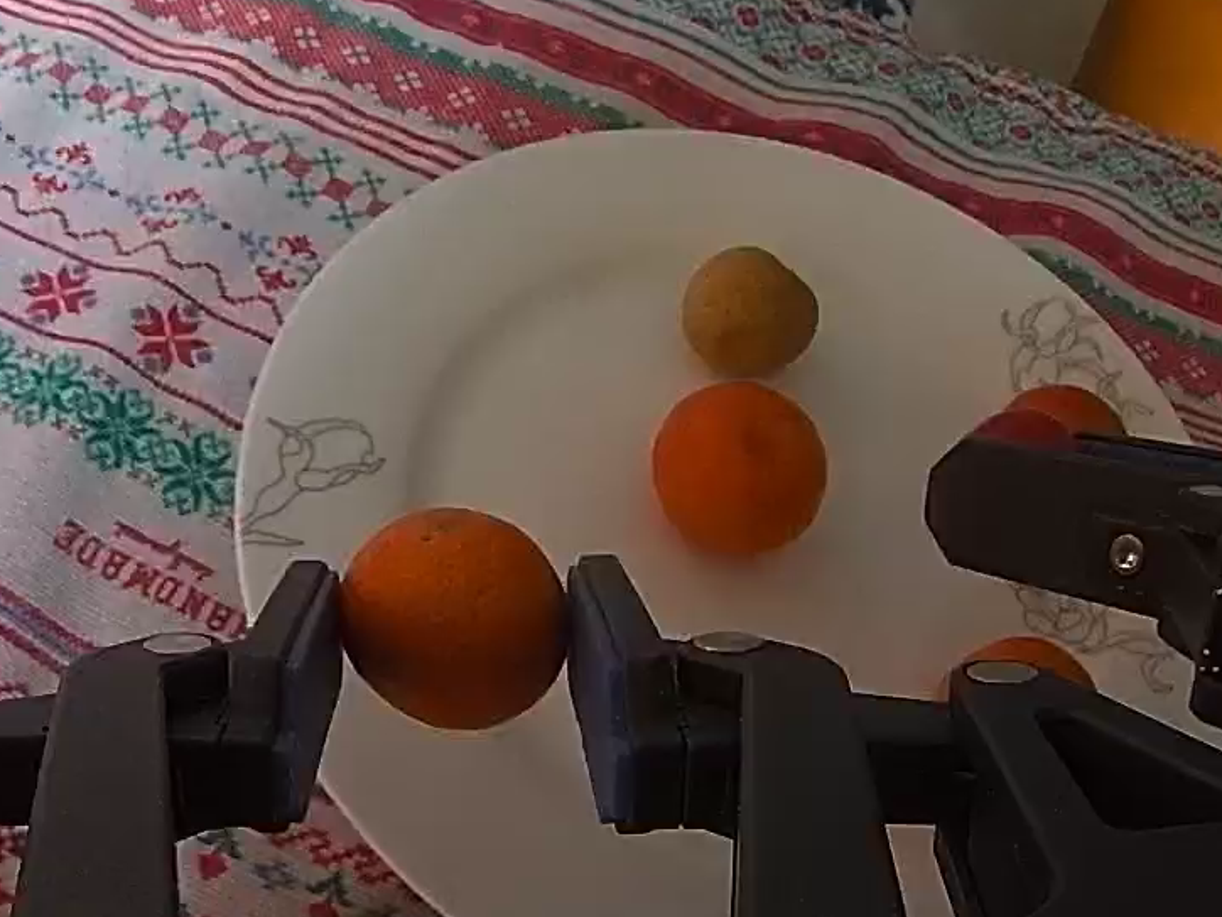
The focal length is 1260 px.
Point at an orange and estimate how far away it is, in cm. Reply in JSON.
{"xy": [446, 602], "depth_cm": 12.6}
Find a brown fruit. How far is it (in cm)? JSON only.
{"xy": [746, 320], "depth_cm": 24.4}
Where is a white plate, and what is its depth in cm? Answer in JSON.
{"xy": [493, 350], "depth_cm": 25.1}
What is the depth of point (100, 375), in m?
0.23
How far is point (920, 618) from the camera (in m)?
0.22
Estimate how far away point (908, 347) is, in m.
0.27
